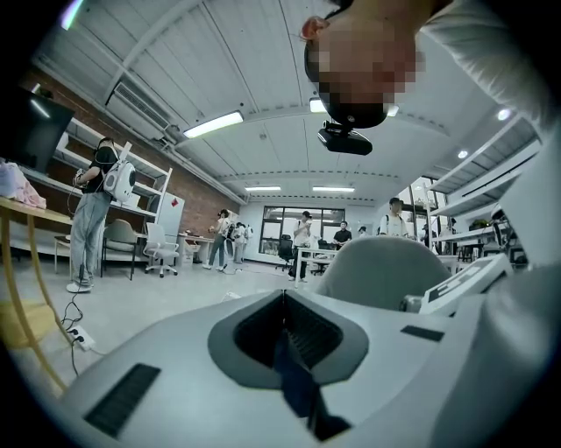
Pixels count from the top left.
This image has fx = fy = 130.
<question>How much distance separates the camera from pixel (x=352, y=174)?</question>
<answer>3.27 metres.</answer>
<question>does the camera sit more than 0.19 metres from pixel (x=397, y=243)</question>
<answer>Yes.</answer>
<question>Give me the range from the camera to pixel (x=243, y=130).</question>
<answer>2.28 metres.</answer>
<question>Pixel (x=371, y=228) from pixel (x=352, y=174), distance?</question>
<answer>2.36 metres.</answer>
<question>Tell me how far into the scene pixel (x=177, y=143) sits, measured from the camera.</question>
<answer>2.32 metres.</answer>
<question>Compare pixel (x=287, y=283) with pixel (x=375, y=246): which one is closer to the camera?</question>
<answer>Pixel (x=375, y=246).</answer>
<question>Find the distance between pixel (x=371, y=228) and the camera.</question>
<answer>4.38 metres.</answer>
